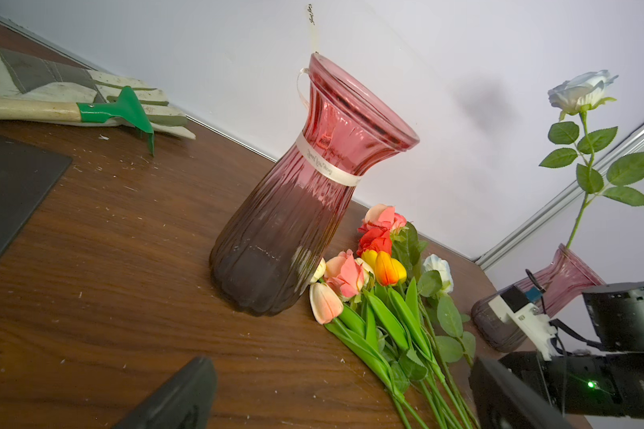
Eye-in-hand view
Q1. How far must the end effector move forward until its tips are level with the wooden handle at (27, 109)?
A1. That'd be 0.211m.

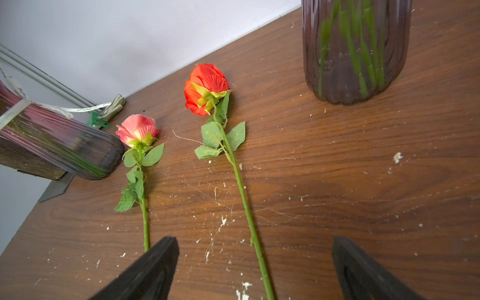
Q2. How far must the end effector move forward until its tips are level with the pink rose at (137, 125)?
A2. That'd be 0.261m.

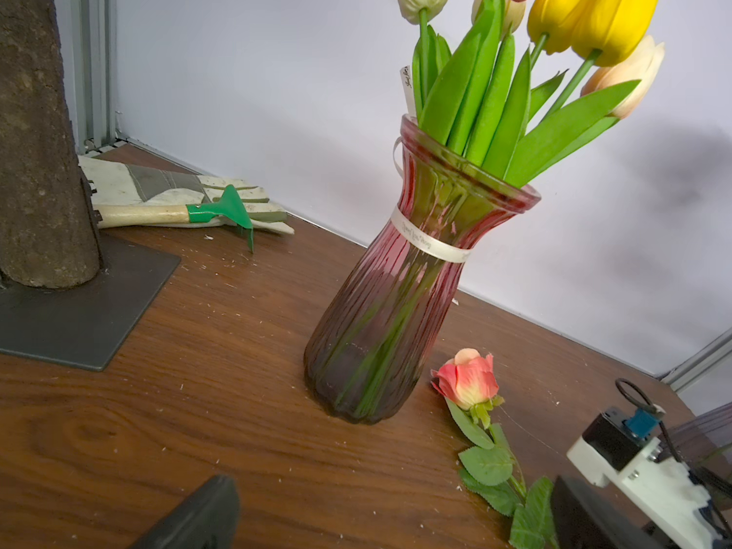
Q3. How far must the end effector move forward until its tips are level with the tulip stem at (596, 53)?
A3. That'd be 0.151m.

